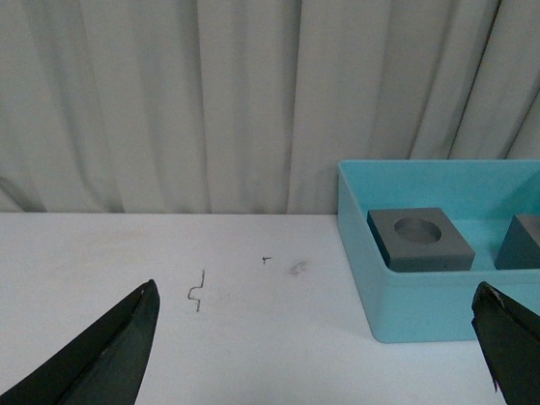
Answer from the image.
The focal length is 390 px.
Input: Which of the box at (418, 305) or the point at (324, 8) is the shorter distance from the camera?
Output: the box at (418, 305)
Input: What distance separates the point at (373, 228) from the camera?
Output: 0.44 meters
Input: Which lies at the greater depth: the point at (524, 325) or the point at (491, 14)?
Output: the point at (491, 14)
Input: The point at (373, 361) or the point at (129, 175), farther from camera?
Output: the point at (129, 175)
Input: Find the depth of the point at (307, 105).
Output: 0.49 meters
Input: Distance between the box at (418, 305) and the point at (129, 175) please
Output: 0.41 meters
